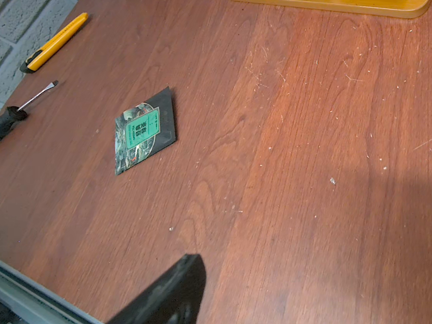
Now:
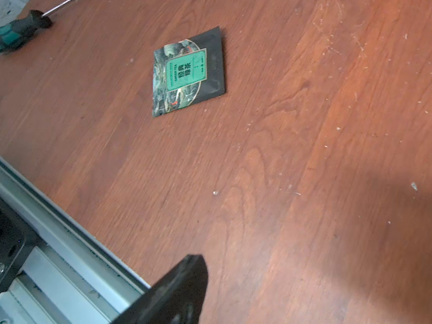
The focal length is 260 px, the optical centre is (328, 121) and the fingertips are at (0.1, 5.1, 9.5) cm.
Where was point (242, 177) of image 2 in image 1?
[194, 209]
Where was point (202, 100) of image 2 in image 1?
[157, 151]
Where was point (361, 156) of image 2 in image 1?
[289, 166]
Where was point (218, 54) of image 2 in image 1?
[169, 109]
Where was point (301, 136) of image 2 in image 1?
[240, 162]
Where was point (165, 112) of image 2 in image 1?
[126, 168]
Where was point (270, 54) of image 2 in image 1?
[212, 99]
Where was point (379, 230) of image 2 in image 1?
[308, 225]
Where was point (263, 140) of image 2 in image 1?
[209, 173]
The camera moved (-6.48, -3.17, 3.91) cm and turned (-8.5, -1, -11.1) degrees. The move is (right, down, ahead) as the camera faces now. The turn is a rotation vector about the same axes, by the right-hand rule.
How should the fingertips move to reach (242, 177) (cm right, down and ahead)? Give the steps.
In image 1: (194, 209)
Lens distortion: small
With the camera's turn undone = (194, 209) rotated by (8.5, 1, 11.1) degrees = (193, 142)
Parallax in x = 193 - 242 = -49 px
Pixels from centre = 193 - 328 = -135 px
Depth = (focal length * move right - pixels from centre * move ahead) / parallax = (260 * (-6.48) - (-135) * 3.91) / (-49) = (-1684.8 - (-527.85)) / (-49) = -1156.95 / (-49) = 23.6 cm
Right of the camera ~ -7.7 cm
Down from the camera ~ 4.7 cm
Offset = (right, down, depth) - fingertips = (-7.7, 4.7, 23.6) - (0.1, 5.1, 9.5) = (-7.8, -0.4, 14.1) cm
Would the fingertips close on that exact spot? no
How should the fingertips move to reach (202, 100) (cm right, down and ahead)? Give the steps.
In image 1: (157, 151)
Lens distortion: small
With the camera's turn undone = (157, 151) rotated by (8.5, 1, 11.1) degrees = (164, 80)
Parallax in x = 164 - 202 = -38 px
Pixels from centre = 164 - 328 = -164 px
Depth = (focal length * move right - pixels from centre * move ahead) / parallax = (260 * (-6.48) - (-164) * 3.91) / (-38) = (-1684.8 - (-641.24)) / (-38) = -1043.56 / (-38) = 27.5 cm
Right of the camera = (x - centre x) * depth / focal length = (202 - 328) * 27.5 / 260 = -13.3 cm
Down from the camera = (y - centre y) * depth / focal length = (100 - 121) * 27.5 / 260 = -2.2 cm
Offset = (right, down, depth) - fingertips = (-13.3, -2.2, 27.5) - (0.1, 5.1, 9.5) = (-13.4, -7.3, 18.0) cm
Would the fingertips close on that exact spot? no
